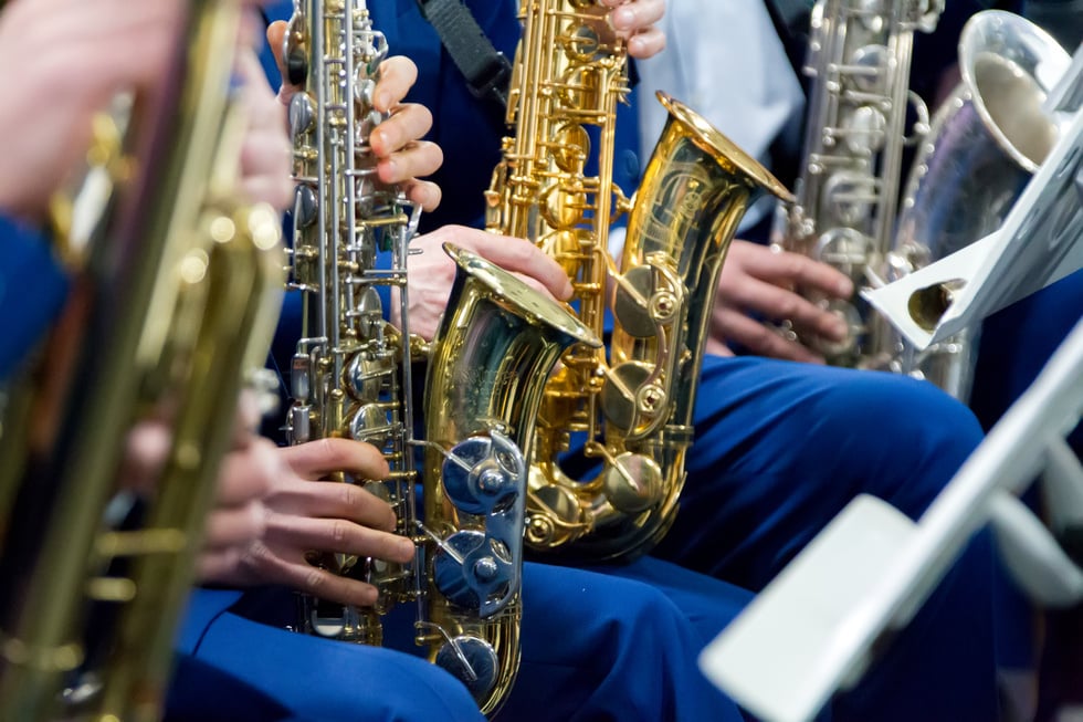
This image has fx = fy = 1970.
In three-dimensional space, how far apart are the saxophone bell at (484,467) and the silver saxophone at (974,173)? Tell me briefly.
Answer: 0.6 m
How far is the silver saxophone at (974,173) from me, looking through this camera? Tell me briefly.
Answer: About 1.7 m from the camera.
